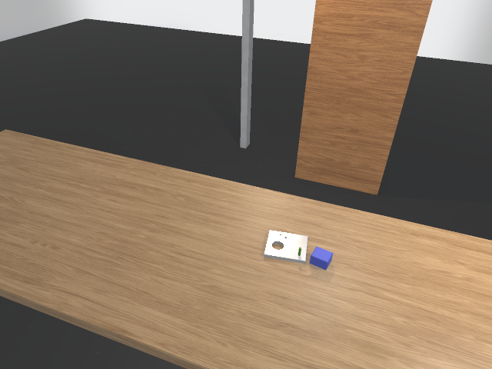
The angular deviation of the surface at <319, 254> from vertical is 88°.
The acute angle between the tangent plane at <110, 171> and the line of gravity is 90°.
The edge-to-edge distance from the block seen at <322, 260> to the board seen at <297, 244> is 0.009 m.
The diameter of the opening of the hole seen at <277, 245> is 0.030 m.
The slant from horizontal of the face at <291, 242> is 0°.
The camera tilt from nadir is 55°.
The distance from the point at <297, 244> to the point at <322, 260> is 0.083 m.
